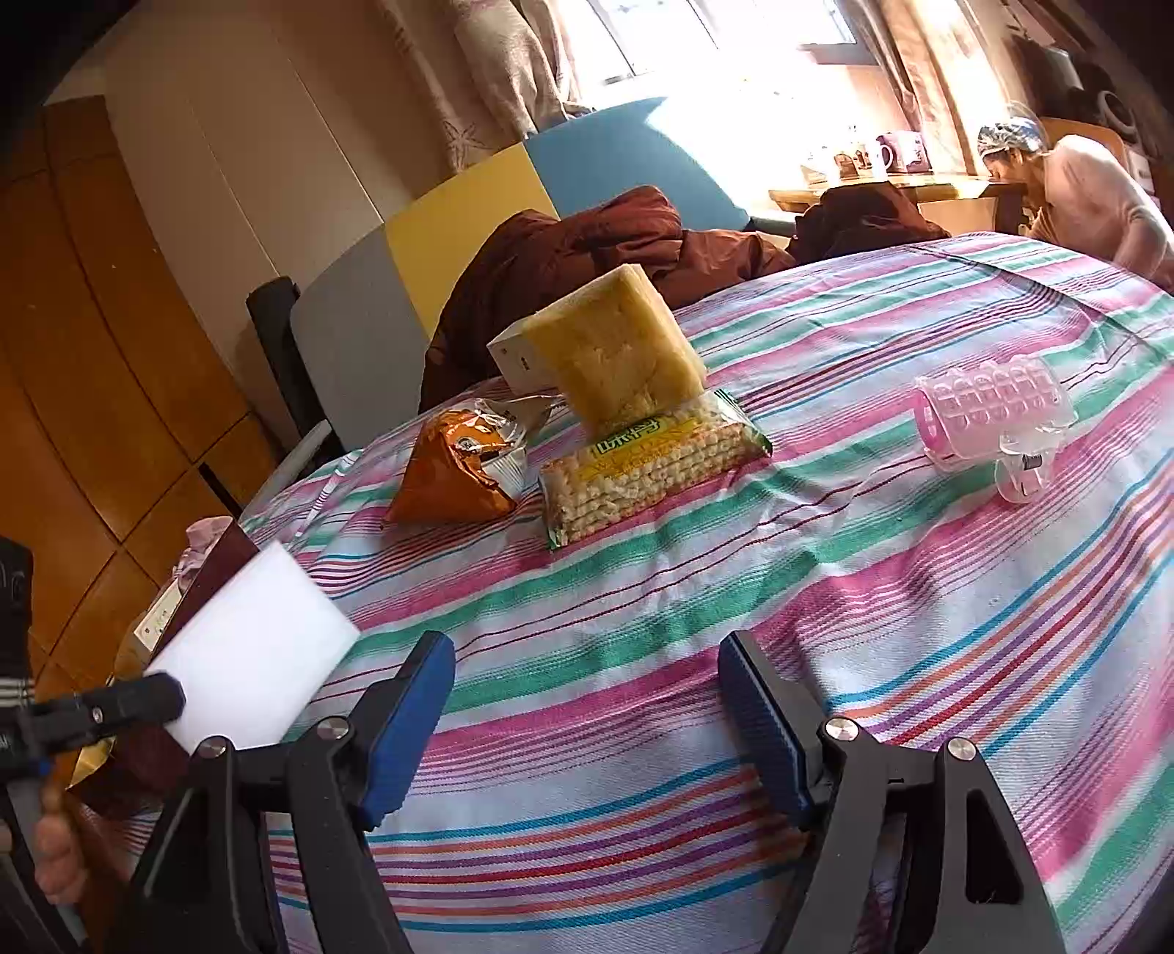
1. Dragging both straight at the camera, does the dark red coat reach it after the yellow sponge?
yes
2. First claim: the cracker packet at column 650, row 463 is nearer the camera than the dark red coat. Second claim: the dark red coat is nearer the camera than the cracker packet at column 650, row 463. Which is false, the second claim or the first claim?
the second claim
